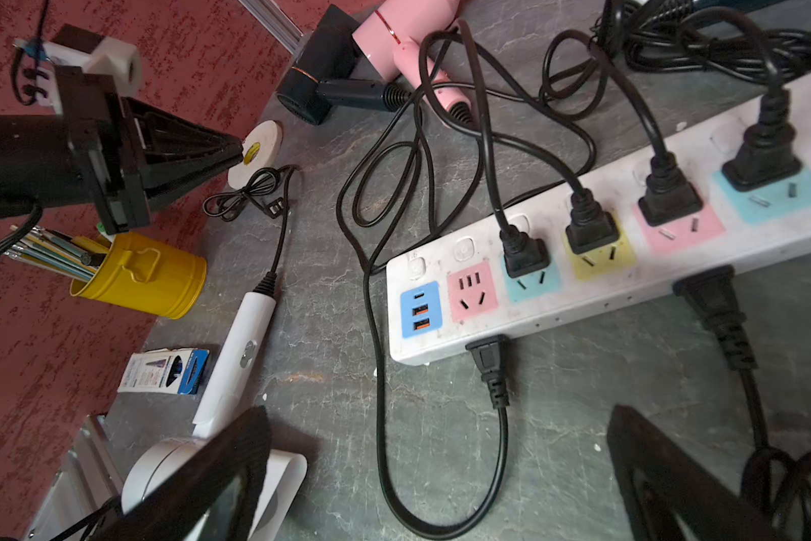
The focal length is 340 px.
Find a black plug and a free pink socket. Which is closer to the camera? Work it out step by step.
Black plug: at (763, 162), depth ≈ 16.2 cm
Free pink socket: at (473, 298), depth ≈ 23.2 cm
Compare the depths: 16.2 < 23.2
Closer to the camera: black plug
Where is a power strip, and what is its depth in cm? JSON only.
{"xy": [760, 222], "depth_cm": 16.7}
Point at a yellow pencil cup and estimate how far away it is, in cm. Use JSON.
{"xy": [149, 276], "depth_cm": 44.3}
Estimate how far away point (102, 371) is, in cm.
54.3
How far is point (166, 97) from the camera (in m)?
0.58
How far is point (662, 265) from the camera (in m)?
0.18
